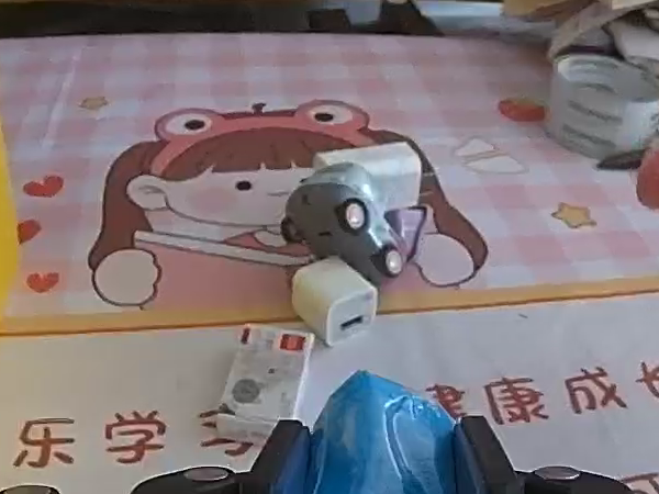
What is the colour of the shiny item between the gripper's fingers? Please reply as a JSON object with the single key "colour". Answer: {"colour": "blue"}
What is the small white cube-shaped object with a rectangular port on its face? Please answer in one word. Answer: Charger
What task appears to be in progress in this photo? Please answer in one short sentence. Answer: The gripper appears to be holding and moving a shiny item above a table with small objects on it.
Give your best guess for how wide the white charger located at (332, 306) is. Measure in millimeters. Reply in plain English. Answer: Close to 33 millimeters.
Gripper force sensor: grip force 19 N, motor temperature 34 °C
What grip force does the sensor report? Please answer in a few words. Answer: The grip force is 19 N.
